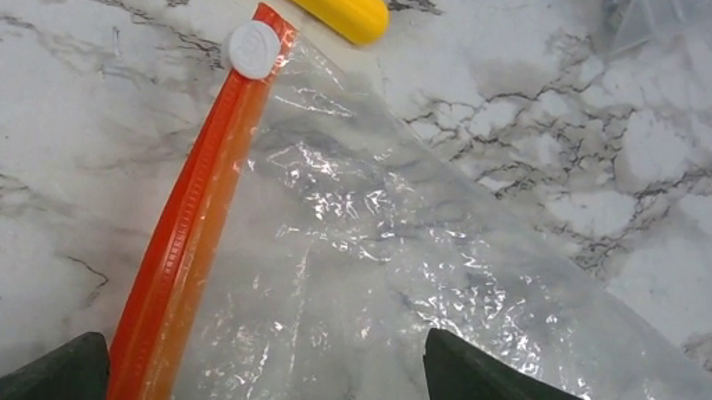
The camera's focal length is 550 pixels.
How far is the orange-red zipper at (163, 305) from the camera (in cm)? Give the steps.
Real size ≈ 2.0 cm
Opposite edges: (130, 294), (194, 316)
Size in pixels = √((194 − 130)² + (316 − 294)²) = 68 px
Distance from the camera = focal length × real size ÷ size in pixels = 550 × 2.0 ÷ 68 = 16.2 cm
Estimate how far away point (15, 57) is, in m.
0.166
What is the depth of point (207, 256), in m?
0.162
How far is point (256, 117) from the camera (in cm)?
16.8
